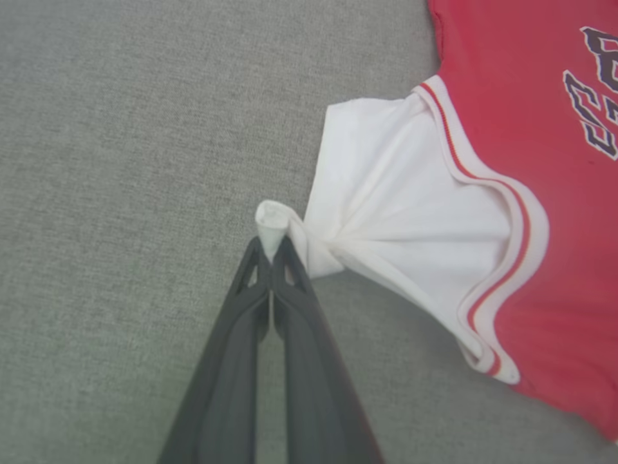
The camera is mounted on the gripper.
At what distance from the camera does the white sleeve near (401, 205) appear, in mm? Number only. 151
What distance separates the point at (428, 310) from the camera, in mm? Number only. 140
Need the camera-distance difference: the point at (161, 66) minus the point at (93, 377). In mm, please. Number only. 43
In three-dimensional space, how far apart are the white sleeve near (401, 205) and the point at (405, 201), in mm? Number only. 3
Please verify whether the lens is less than 400 mm from the point at (165, 45). Reply YES or NO. YES
Tell me how far into the scene the point at (405, 201) sits, measured from the camera. In mm, please. Number only. 153
How far does the camera sit from the point at (418, 148), in mm? Number only. 162
